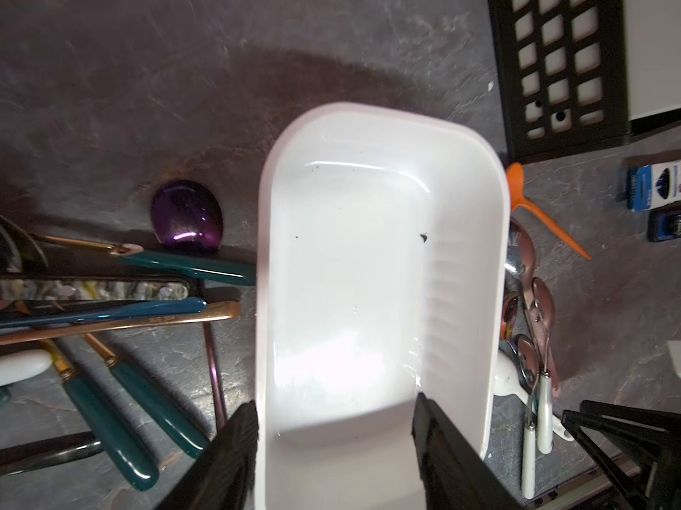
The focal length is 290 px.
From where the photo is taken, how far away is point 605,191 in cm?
33.4

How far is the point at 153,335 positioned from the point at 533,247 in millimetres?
333

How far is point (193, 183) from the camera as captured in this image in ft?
0.53

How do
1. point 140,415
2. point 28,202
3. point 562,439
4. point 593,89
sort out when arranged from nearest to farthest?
point 28,202 < point 140,415 < point 593,89 < point 562,439

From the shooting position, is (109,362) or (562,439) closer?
(109,362)

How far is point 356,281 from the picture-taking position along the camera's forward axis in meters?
0.23

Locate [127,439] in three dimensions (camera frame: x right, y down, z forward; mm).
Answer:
(-132, 107, 176)

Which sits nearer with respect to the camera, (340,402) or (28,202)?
(28,202)

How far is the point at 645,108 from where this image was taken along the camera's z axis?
0.620 feet

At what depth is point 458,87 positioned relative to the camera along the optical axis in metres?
0.25

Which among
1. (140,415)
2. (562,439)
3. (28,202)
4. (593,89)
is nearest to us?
(28,202)

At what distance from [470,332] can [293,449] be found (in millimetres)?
164

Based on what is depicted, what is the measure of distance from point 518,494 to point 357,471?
23.9 centimetres

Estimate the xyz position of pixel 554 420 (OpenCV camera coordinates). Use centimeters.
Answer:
(24.4, 17.7, 33.0)

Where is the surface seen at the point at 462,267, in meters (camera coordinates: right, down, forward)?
(0.097, 0.009, 0.229)

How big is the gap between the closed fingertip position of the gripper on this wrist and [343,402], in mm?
155

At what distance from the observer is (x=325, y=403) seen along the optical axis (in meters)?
0.23

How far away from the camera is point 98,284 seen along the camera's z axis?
154 millimetres

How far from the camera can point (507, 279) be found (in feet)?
0.96

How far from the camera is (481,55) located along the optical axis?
0.830 feet

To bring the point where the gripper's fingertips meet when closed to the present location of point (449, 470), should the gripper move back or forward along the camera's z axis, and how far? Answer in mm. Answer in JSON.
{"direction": "back", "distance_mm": 26}

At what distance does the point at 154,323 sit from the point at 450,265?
0.22 meters

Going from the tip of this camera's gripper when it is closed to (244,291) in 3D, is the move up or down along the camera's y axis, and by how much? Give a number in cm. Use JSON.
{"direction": "up", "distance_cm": 2.6}

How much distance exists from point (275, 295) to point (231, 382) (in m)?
0.07

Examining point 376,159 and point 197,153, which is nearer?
point 197,153

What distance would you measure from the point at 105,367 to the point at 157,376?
2.9 cm

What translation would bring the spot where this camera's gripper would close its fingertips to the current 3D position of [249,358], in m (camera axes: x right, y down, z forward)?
(-0.065, 0.021, 0.112)
